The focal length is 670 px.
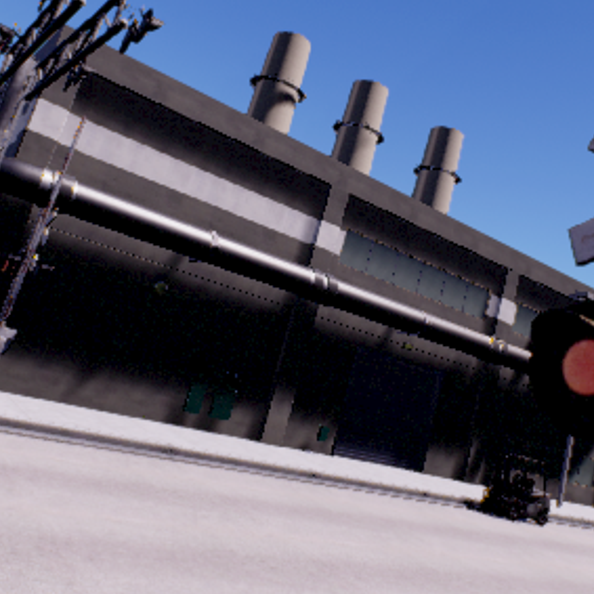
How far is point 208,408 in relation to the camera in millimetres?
24124

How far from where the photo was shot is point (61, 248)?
20884 mm

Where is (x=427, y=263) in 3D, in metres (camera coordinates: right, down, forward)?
(5.75, -1.62, 29.42)

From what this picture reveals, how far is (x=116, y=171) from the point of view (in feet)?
70.7

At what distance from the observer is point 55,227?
20.7 metres

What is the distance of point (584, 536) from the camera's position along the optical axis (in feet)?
88.0

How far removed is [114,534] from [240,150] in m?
15.5

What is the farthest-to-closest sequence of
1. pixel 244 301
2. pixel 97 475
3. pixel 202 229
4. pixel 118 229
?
pixel 244 301 → pixel 202 229 → pixel 118 229 → pixel 97 475

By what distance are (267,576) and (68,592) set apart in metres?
3.67

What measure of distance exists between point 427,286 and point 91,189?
612 inches

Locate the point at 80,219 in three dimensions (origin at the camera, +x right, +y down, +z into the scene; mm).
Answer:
(-6489, -2449, 20300)

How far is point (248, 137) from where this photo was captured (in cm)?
2373

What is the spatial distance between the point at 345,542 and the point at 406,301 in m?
15.0

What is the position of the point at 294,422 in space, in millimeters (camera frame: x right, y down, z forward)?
(-36, 4536, 26144)

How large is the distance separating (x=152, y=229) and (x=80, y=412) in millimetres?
5758

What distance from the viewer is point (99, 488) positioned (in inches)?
549

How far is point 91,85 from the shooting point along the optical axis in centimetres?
2083

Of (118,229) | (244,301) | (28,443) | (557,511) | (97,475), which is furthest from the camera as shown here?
(557,511)

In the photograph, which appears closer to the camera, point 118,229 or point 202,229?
point 118,229

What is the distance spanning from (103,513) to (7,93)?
36.3 ft

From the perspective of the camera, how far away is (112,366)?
22119 millimetres

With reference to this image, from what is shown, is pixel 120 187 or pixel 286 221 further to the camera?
pixel 286 221

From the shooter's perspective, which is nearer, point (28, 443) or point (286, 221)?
point (28, 443)
